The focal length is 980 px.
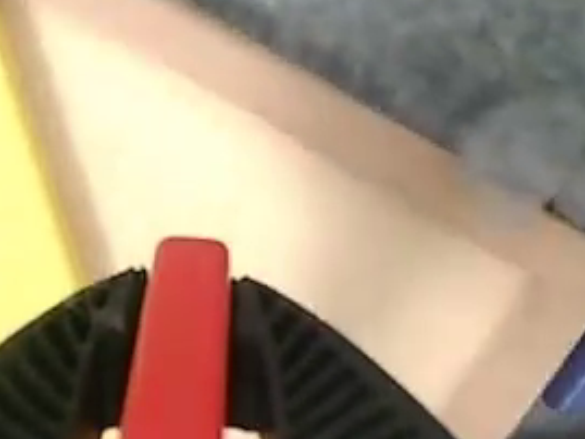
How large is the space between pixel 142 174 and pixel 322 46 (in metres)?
0.04

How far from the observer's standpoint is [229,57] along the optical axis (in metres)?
0.16

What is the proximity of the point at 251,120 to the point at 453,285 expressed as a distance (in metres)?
0.05

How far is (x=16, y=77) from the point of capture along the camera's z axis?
6.26 inches

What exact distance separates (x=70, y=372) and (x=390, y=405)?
0.112 ft

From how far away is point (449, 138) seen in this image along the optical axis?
17.0 centimetres

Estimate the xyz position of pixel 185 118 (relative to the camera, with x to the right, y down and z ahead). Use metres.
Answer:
(-0.018, -0.017, 0.165)

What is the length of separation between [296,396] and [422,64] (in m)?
0.08

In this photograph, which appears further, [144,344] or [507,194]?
[507,194]

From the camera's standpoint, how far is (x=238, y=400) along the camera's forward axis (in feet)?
0.39

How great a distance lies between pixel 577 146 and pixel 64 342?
98 mm

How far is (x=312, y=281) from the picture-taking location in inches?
6.88

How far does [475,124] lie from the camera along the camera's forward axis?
0.17 metres

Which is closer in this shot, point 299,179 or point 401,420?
point 401,420

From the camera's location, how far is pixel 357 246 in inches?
6.81

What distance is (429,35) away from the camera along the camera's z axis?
0.541 feet

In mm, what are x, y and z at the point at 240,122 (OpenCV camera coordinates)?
(-9, -16, 166)

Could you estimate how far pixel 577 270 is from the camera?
0.17 meters

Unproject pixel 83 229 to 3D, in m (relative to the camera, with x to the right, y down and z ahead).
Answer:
(-0.036, 0.002, 0.171)
